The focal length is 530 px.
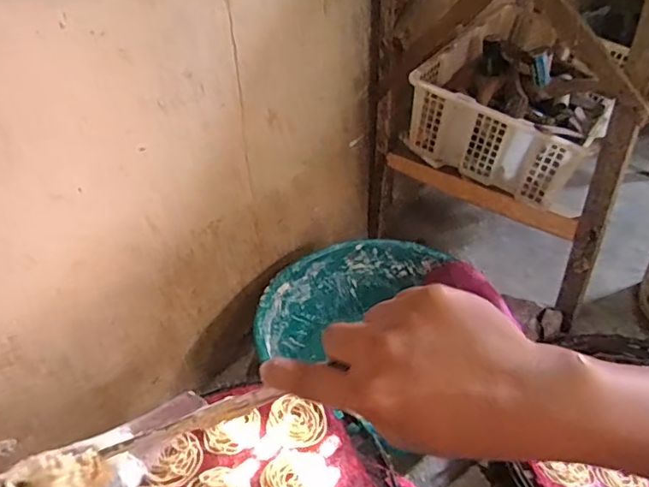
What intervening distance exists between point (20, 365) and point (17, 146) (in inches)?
11.43

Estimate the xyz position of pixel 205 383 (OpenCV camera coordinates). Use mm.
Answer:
(-222, 264, 1015)

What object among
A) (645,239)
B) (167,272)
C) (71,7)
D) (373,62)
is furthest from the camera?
(645,239)

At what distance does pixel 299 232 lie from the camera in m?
1.15

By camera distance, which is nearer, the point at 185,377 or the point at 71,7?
the point at 71,7

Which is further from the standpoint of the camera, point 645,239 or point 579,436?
point 645,239

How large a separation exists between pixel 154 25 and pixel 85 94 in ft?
0.42

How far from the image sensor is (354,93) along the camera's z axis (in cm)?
112.1

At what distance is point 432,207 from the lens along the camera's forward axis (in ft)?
4.60

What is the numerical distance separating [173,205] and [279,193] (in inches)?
9.72

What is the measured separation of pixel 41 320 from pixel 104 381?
0.565 ft

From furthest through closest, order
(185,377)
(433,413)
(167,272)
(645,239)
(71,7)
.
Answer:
(645,239) > (185,377) > (167,272) > (71,7) > (433,413)

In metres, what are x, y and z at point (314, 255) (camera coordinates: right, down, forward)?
(-0.018, 0.023, 1.082)

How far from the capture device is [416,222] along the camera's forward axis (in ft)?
4.59

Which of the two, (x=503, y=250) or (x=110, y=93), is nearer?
(x=110, y=93)

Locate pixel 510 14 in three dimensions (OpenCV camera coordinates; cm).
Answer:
(45.2, -55.6, 125.8)

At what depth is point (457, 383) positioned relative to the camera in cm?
25.4

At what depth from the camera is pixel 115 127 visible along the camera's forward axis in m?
0.71

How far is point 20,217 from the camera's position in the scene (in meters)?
0.64

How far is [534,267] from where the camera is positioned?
1347mm

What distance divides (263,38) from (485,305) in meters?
0.72

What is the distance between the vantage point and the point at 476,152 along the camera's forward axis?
1031 mm

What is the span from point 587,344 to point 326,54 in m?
0.76
